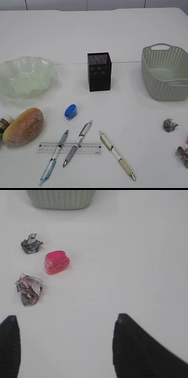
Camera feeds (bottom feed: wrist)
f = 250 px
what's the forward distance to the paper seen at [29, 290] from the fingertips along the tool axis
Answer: 22.2cm
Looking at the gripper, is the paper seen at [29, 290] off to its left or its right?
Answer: Left
